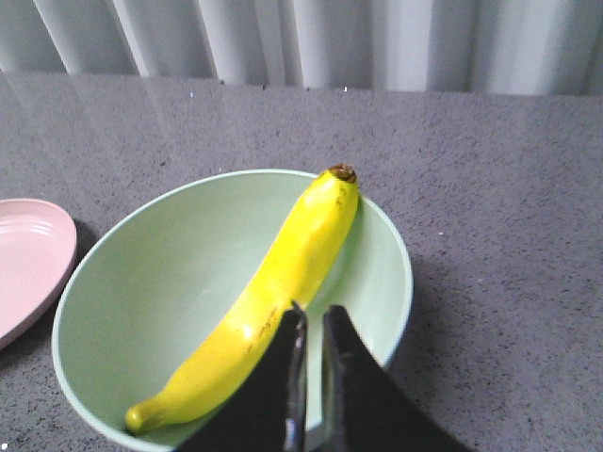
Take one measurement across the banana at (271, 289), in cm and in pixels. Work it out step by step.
Real size ≈ 17.1 cm
Opposite edges: (162, 426), (356, 185)
Size in pixels = sqrt((356 - 162)^2 + (426 - 185)^2) = 309 px
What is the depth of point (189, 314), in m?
0.328
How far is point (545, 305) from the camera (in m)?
0.332
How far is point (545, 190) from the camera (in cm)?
42.3
